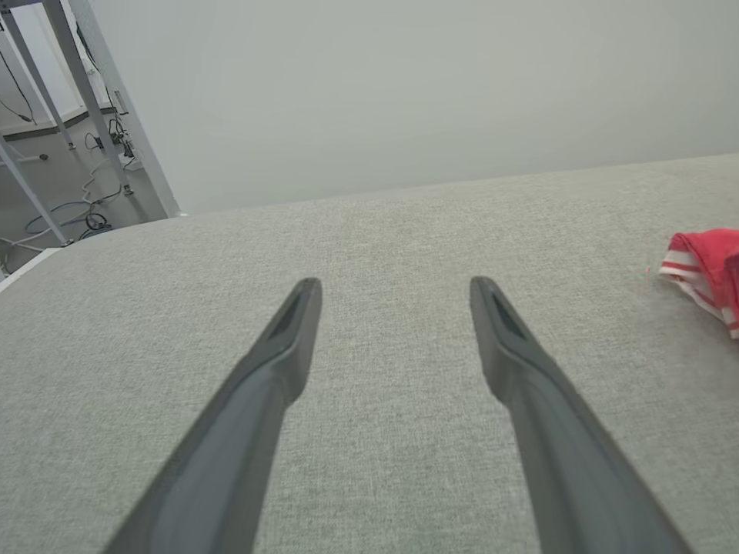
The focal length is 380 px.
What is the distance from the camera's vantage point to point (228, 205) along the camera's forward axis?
0.68 meters

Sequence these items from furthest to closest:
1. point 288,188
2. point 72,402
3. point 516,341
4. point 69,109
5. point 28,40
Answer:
point 69,109 → point 28,40 → point 288,188 → point 72,402 → point 516,341

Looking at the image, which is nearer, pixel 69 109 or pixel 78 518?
pixel 78 518

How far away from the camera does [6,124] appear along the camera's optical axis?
2.10 m

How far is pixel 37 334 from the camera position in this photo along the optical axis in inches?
11.02

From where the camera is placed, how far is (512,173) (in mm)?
635

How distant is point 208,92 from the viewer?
21.90 inches

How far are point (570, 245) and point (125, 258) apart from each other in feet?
1.26

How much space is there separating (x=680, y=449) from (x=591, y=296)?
0.10 m

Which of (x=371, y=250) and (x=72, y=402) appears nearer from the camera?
(x=72, y=402)

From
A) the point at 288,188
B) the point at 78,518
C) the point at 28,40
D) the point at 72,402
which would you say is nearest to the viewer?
the point at 78,518

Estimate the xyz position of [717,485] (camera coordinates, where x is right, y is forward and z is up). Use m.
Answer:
(0.143, 0.146, -0.086)

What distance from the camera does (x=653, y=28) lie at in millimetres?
491

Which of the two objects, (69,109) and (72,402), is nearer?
(72,402)

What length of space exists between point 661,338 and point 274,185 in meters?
0.59

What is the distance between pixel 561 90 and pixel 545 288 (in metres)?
0.46

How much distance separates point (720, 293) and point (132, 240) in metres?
0.48

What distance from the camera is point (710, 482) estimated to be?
14.7cm

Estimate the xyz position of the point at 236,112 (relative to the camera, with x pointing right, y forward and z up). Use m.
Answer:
(-0.207, 0.575, 0.257)

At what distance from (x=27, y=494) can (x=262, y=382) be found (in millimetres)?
205

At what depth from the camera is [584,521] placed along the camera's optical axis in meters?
0.05

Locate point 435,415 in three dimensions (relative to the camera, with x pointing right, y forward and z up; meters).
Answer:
(0.032, 0.185, -0.068)

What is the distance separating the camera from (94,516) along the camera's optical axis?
0.17 meters
